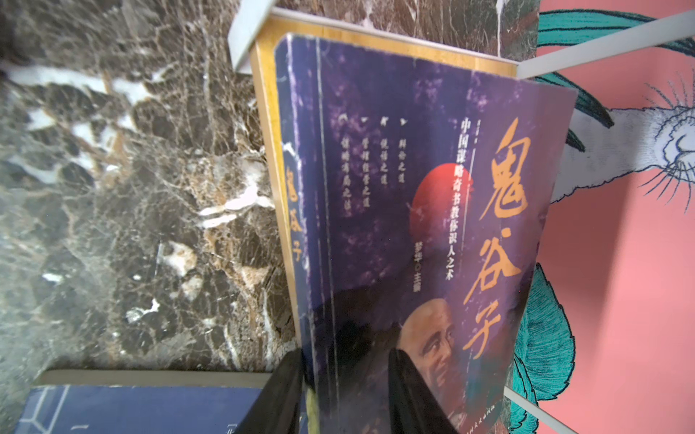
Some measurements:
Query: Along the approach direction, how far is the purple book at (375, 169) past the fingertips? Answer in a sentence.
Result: The gripper's remaining advance to be level with the purple book at (375, 169) is 0.7 in.
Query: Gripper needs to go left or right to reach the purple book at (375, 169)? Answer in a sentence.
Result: In the photo, the purple book at (375, 169) is found to the right of the gripper.
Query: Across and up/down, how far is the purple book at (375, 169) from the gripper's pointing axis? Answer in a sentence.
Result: To line the gripper up with the purple book at (375, 169) in its own frame, it should move 0.5 in to the right and 2.6 in up.
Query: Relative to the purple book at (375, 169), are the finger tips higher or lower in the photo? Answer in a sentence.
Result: The finger tips are lower in the photo.
